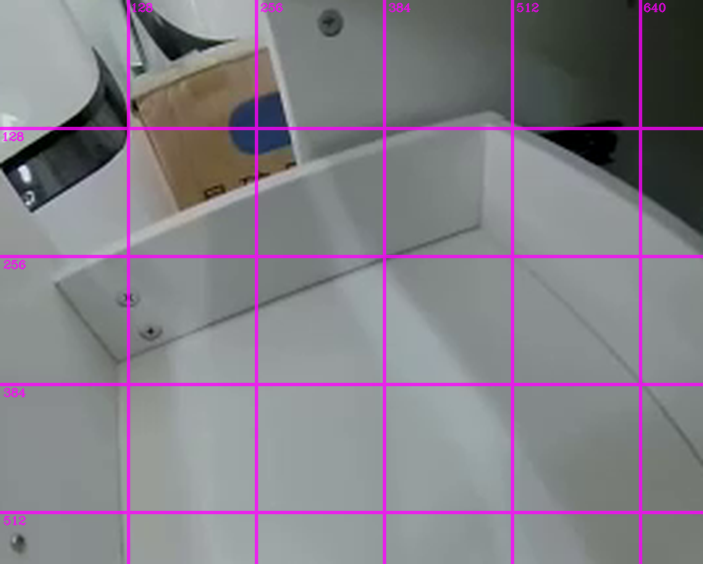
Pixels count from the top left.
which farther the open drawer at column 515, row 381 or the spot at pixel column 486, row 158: The spot at pixel column 486, row 158
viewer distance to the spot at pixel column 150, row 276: 22 centimetres
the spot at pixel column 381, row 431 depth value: 19 centimetres
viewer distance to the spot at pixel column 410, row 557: 14 centimetres
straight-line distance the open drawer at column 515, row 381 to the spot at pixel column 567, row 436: 4 centimetres
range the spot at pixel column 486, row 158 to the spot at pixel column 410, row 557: 24 centimetres
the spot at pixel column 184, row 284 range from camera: 23 centimetres
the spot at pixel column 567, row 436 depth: 18 centimetres
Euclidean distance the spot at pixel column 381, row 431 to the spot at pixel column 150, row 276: 16 centimetres
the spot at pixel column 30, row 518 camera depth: 9 centimetres
